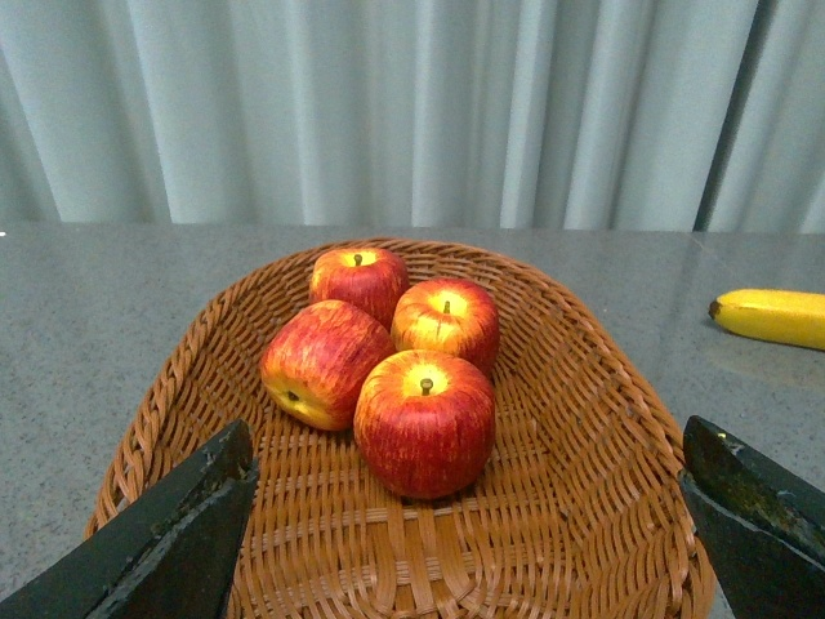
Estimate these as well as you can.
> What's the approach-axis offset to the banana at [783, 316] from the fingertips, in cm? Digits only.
26.2
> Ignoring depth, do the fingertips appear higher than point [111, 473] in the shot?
yep
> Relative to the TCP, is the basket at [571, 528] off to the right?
yep
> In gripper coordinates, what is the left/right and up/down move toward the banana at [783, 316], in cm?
right: 27.7 / down: 13.0
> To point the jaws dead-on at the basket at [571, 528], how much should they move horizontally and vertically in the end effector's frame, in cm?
right: 6.4 / down: 13.7
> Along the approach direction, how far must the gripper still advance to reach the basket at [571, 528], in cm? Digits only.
7.8
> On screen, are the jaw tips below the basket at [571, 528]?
nope
